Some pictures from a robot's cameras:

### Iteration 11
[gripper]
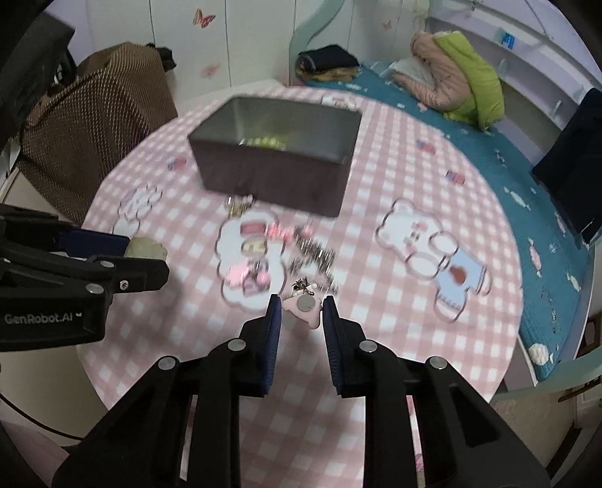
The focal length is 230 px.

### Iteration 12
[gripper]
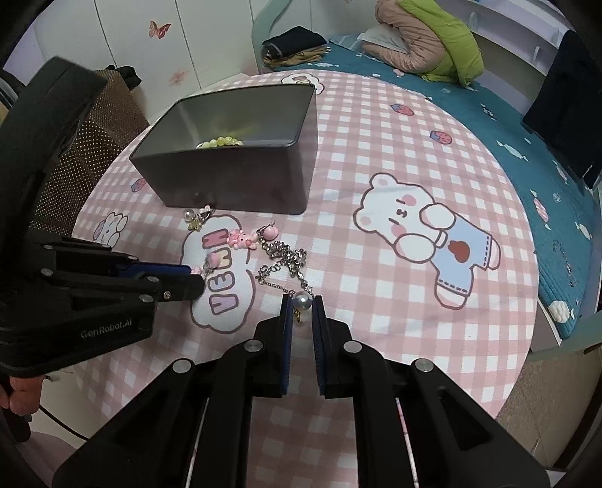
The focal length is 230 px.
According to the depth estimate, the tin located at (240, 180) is 15.3cm from the camera.
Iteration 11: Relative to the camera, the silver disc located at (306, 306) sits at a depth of 12.8cm.
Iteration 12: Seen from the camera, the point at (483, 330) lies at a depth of 12.1cm.
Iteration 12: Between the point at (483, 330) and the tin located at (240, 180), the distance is 20.7cm.
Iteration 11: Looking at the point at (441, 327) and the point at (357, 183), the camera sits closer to the point at (441, 327).
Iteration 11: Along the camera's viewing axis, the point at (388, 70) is 111.0cm out.
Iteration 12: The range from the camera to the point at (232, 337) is 14.0cm.
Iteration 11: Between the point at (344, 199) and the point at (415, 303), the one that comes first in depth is the point at (415, 303).
